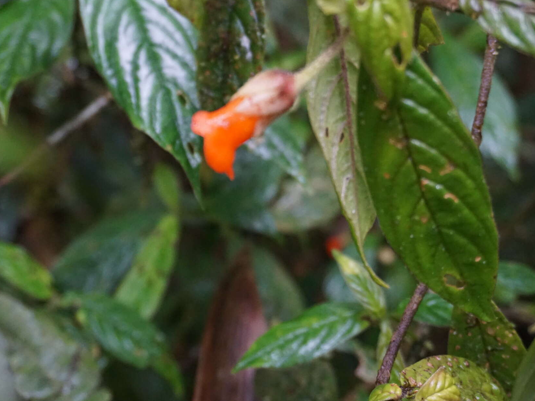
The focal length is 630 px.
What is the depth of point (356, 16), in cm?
12.7
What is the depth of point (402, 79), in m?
0.13
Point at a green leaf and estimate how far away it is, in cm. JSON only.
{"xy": [339, 124], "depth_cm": 15.4}
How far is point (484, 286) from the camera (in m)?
0.15
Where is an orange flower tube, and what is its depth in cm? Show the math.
Position in the image: (251, 110)
Edge pixels: (203, 150), (343, 38)
Span in pixels = √((343 - 203)² + (150 - 38)²) = 179 px
Real span ≈ 4.2 cm
Depth = focal length · real span / span in pixels = 630 · 4.2 / 179 = 14.8 cm
